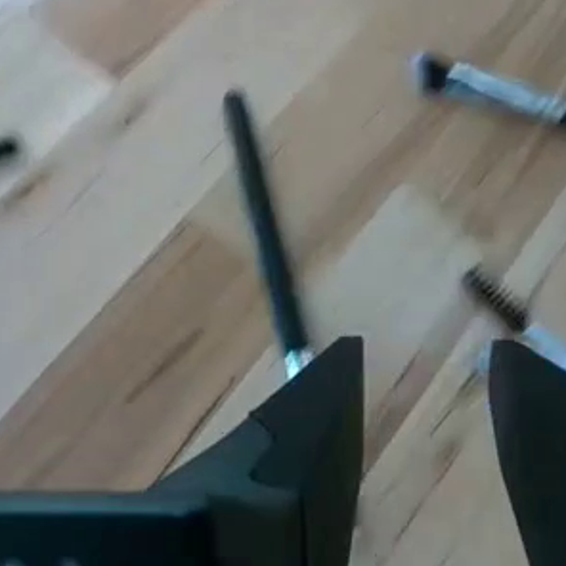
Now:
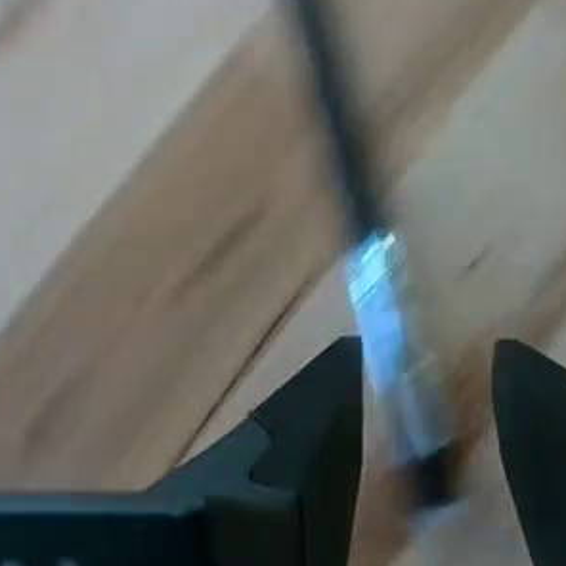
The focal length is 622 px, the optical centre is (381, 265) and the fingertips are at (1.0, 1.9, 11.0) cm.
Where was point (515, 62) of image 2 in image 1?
[382, 227]
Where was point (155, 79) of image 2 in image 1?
[129, 235]
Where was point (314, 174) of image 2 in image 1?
[242, 304]
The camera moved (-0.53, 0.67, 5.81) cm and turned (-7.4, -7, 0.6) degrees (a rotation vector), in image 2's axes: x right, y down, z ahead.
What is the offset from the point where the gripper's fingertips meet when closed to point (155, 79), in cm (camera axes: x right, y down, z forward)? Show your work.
Match in image 1: (129, 235)
Lens distortion: small
Without the rotation = (129, 235) rotated by (7.4, 7, -0.6) degrees = (210, 159)
Shift in y = 159 - 79 = 80 px
Pixels from centre = 159 - 265 = -106 px
Depth = (focal length · move down - pixels from centre · move ahead) / shift = (622 · 0.67 - (-106) · 5.81) / 80 = (416.74 - (-615.86)) / 80 = 1032.6 / 80 = 12.9 cm
Right of the camera = (x - centre x) · depth / focal length = (155 - 381) · 12.9 / 622 = -4.7 cm
Down from the camera = (y - centre y) · depth / focal length = (79 - 265) · 12.9 / 622 = -3.9 cm
From the fingertips = (right, down, depth) - fingertips = (-4.7, -3.9, 12.9) - (1.0, 1.9, 11.0) = (-5.7, -5.8, 1.9) cm
Would closing now pinch that exact spot? no
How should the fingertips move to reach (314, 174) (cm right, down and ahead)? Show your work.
Match in image 1: (242, 304)
Lens distortion: small
Without the rotation = (242, 304) rotated by (7.4, 7, -0.6) degrees = (320, 225)
Shift in y = 225 - 174 = 51 px
Pixels from centre = 225 - 265 = -40 px
Depth = (focal length · move down - pixels from centre · move ahead) / shift = (622 · 0.67 - (-40) · 5.81) / 51 = (416.74 - (-232.4)) / 51 = 649.14 / 51 = 12.7 cm
Right of the camera = (x - centre x) · depth / focal length = (314 - 381) · 12.7 / 622 = -1.4 cm
Down from the camera = (y - centre y) · depth / focal length = (174 - 265) · 12.7 / 622 = -1.9 cm
From the fingertips = (right, down, depth) - fingertips = (-1.4, -1.9, 12.7) - (1.0, 1.9, 11.0) = (-2.4, -3.8, 1.7) cm
Would closing now pinch that exact spot? no
